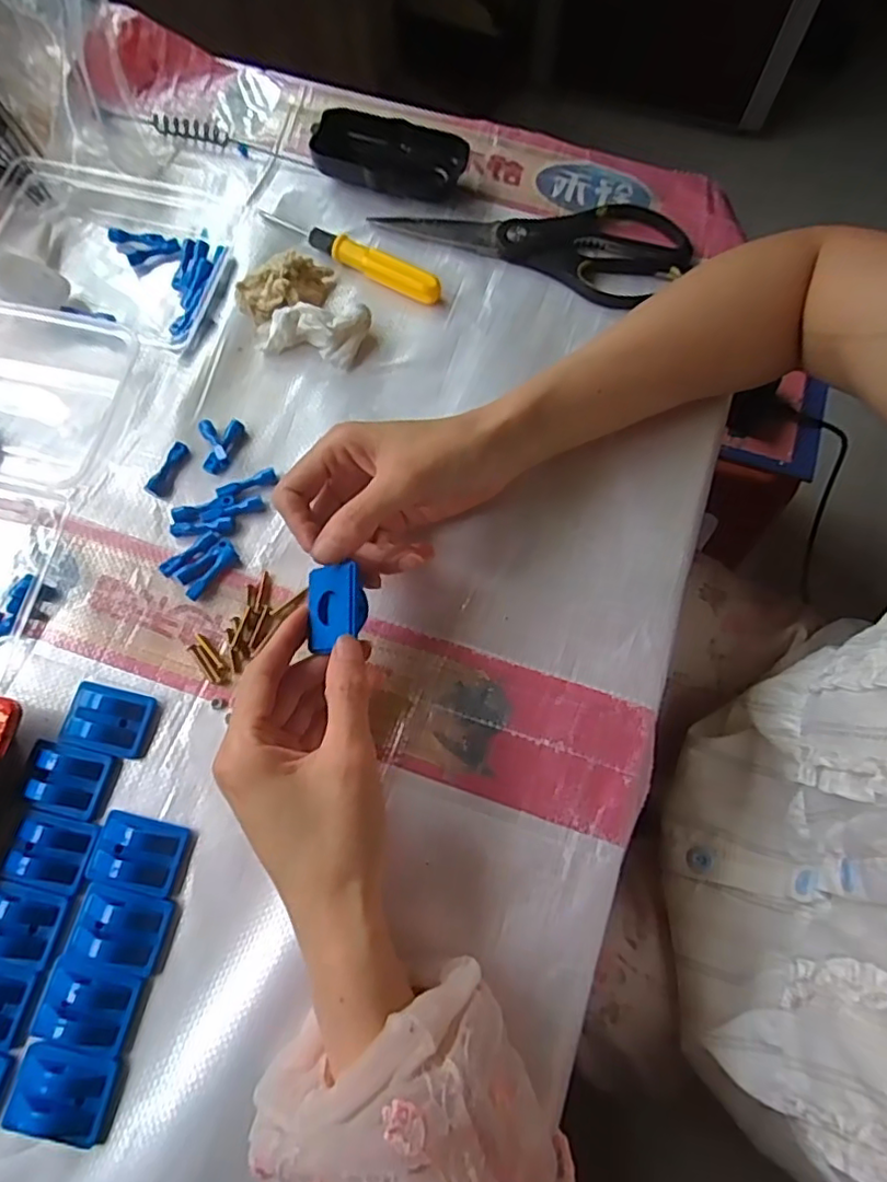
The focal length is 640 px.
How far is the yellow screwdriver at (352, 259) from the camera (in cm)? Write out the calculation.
Edges: (259, 212), (442, 296)
True span across the view ~ 13.9 cm
Span in pixels = sqrt((442 - 259)**2 + (296 - 212)**2) = 201 px
Depth = focal length * true span / span in pixels = 640 * 13.9 / 201 = 44.3 cm
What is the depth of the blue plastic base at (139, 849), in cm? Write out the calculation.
Edges: (94, 844), (187, 867)
True span across the view ~ 4.8 cm
Span in pixels = sqrt((187 - 94)**2 + (867 - 844)**2) = 96 px
Depth = focal length * true span / span in pixels = 640 * 4.8 / 96 = 32.0 cm
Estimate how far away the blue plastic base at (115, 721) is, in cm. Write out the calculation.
Edges: (68, 711), (154, 733)
True span across the view ~ 4.8 cm
Span in pixels = sqrt((154 - 68)**2 + (733 - 711)**2) = 89 px
Depth = focal length * true span / span in pixels = 640 * 4.8 / 89 = 34.5 cm
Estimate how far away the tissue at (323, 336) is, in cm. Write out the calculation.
Edges: (260, 325), (363, 345)
True span across the view ~ 6.8 cm
Span in pixels = sqrt((363 - 260)**2 + (345 - 325)**2) = 105 px
Depth = focal length * true span / span in pixels = 640 * 6.8 / 105 = 41.4 cm
